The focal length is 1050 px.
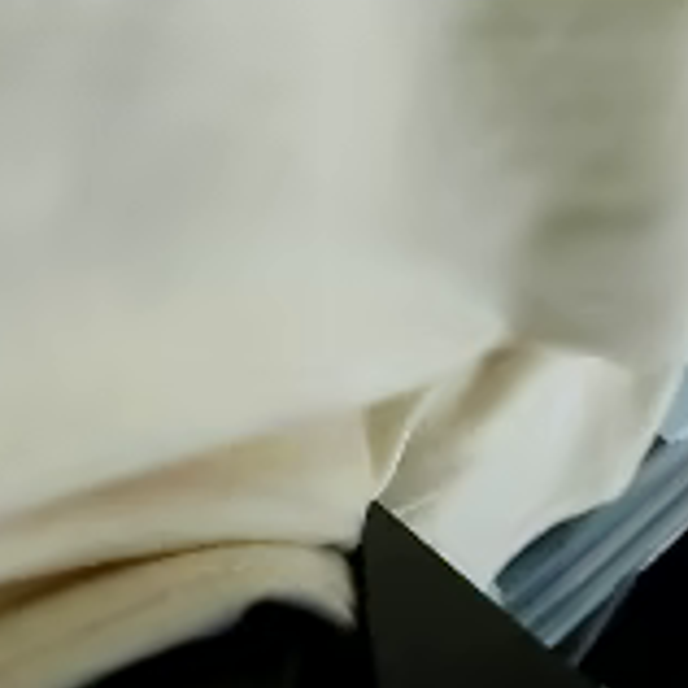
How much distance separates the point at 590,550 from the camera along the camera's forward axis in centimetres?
51.8

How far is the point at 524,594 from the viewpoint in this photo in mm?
488

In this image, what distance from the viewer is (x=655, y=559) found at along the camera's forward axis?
0.567 metres

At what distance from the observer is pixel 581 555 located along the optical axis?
1.687ft

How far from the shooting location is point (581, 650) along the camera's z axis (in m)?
0.586
